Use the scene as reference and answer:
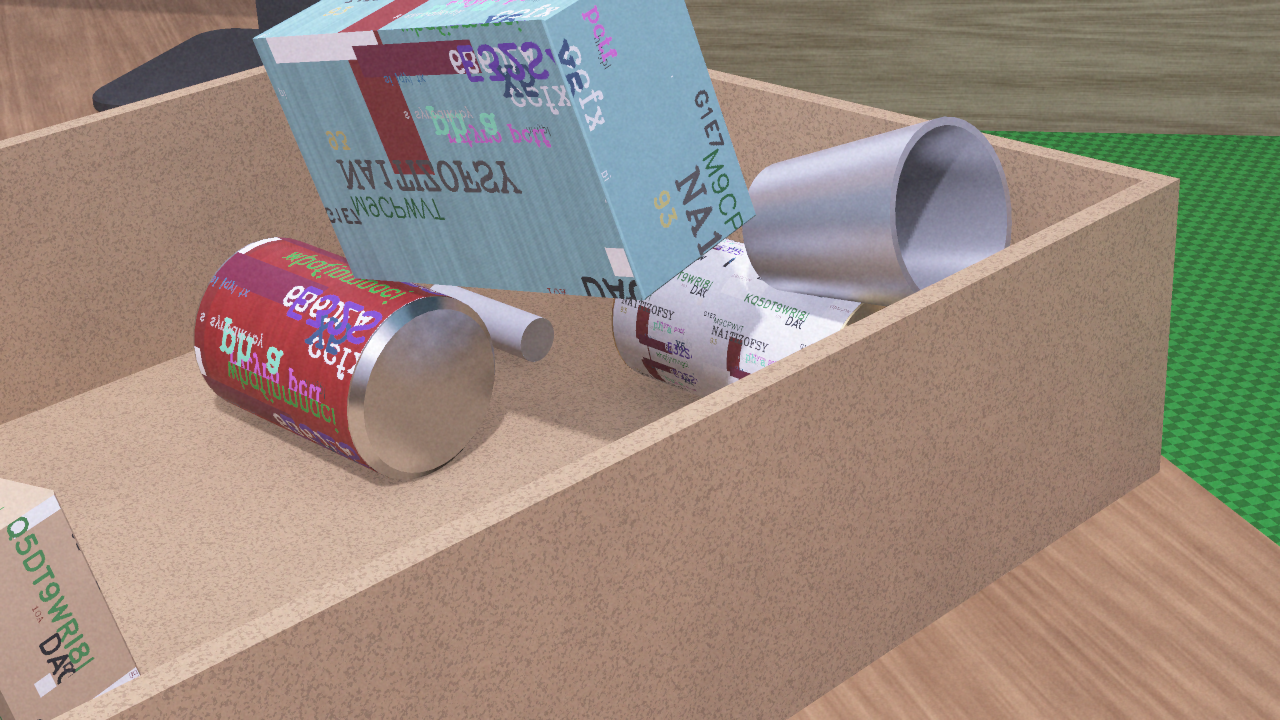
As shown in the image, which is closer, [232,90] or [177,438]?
[177,438]

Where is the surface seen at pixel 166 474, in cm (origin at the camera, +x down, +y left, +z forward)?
(4.6, 19.0, 82.9)

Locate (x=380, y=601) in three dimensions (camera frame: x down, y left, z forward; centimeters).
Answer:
(6.0, 6.5, 51.6)

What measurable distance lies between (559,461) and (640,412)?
0.053 metres

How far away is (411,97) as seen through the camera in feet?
2.377

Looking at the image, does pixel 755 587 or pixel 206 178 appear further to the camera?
pixel 206 178

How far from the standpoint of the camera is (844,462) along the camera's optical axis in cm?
64.6

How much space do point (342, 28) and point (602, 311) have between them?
0.259 meters

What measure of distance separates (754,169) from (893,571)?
25.9cm

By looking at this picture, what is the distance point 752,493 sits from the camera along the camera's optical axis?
616 mm

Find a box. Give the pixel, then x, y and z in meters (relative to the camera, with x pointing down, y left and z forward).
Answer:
[511,140], at (-0.074, 0.043, 0.699)

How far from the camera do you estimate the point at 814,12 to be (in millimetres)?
3077

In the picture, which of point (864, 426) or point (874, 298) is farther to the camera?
point (874, 298)

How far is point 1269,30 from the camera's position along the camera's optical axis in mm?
2964

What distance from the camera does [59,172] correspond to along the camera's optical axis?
2.840 ft

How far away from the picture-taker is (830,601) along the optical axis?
26.02 inches

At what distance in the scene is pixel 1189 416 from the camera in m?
2.211

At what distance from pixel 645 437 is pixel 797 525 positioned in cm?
7.9
